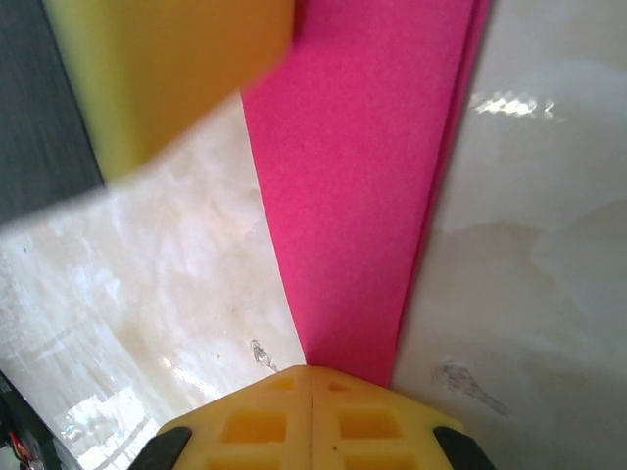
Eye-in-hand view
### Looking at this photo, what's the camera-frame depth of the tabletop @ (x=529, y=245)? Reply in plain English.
The camera's distance to the tabletop @ (x=529, y=245) comes out to 0.055 m.

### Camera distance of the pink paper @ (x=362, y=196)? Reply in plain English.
The depth of the pink paper @ (x=362, y=196) is 0.067 m.

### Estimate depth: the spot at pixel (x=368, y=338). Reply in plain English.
Along the camera's viewing axis, the spot at pixel (x=368, y=338) is 0.077 m out.

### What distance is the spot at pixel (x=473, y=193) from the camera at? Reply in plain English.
The z-distance from the camera to the spot at pixel (x=473, y=193) is 0.057 m.

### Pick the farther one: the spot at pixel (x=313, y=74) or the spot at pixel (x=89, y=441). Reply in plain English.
Of the pair the spot at pixel (x=313, y=74) and the spot at pixel (x=89, y=441), the one farther out is the spot at pixel (x=89, y=441).

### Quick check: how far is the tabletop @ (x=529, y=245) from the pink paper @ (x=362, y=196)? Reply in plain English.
A string stretched from the tabletop @ (x=529, y=245) to the pink paper @ (x=362, y=196) would measure 0.027 m.

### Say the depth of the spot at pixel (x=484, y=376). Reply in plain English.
Measured from the camera, the spot at pixel (x=484, y=376) is 0.065 m away.

